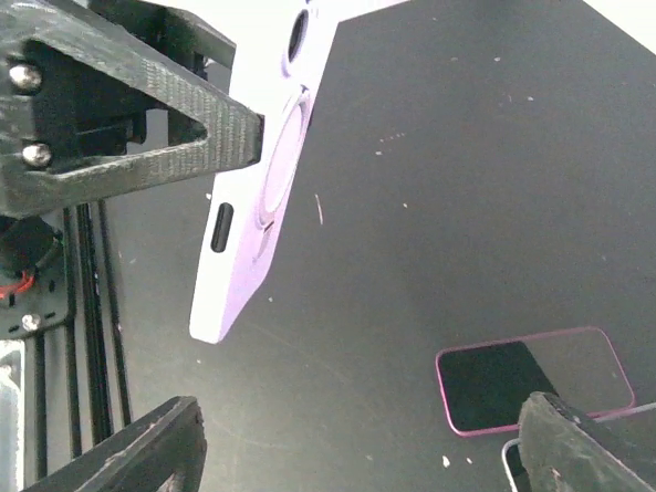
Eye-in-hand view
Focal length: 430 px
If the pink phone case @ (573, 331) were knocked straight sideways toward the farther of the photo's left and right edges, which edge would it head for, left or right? left
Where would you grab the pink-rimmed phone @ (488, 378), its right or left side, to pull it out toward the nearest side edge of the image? right
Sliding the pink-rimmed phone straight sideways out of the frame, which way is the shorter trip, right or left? right
